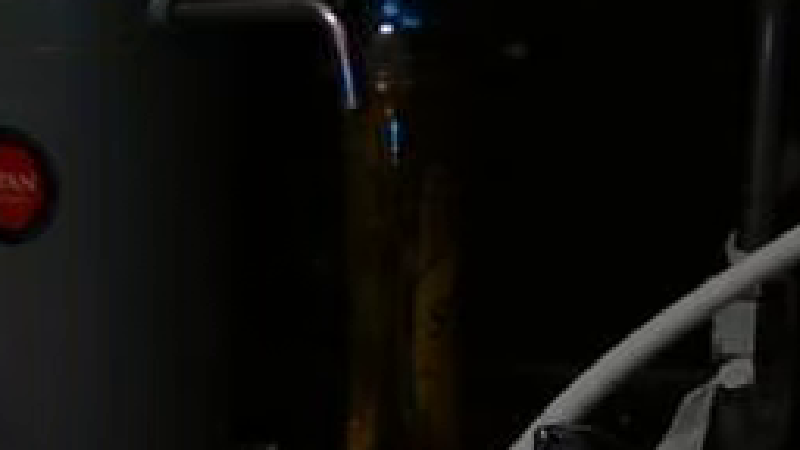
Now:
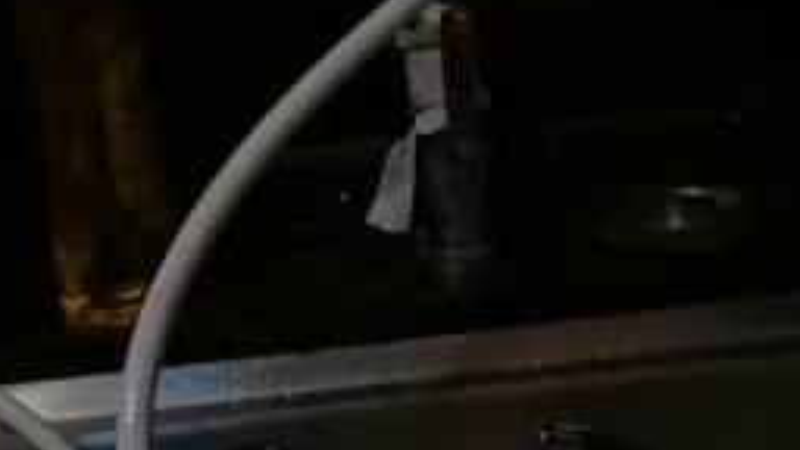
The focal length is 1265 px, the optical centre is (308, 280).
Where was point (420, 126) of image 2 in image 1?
[723, 377]
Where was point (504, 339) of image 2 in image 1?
out of view
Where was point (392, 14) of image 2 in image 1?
[723, 287]
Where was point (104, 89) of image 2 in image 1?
[418, 297]
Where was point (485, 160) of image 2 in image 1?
[786, 419]
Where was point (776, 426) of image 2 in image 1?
out of view
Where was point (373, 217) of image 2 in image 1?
out of view
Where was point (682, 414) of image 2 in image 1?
out of view
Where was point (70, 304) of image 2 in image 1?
out of view
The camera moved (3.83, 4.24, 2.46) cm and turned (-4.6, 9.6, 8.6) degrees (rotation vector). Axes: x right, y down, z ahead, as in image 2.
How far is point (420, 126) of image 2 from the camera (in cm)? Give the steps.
Same point in image 1: (723, 377)
Lens distortion: small
Corrected for the turn = (723, 377) rotated by (4.6, -9.6, -8.6) degrees = (501, 229)
Parallax in y = 229 - 126 = 103 px
Pixels from centre = 229 - 280 = -51 px
Depth = (focal length × move down - pixels from centre × move ahead) / parallax = (1265 × 4.24 - (-51) × 2.46) / 103 = (5363.6 - (-125.46)) / 103 = 5489.06 / 103 = 53.3 cm
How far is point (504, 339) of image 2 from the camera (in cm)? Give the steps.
Same point in image 1: out of view, so can't triangulate
Depth ≈ 53.1 cm
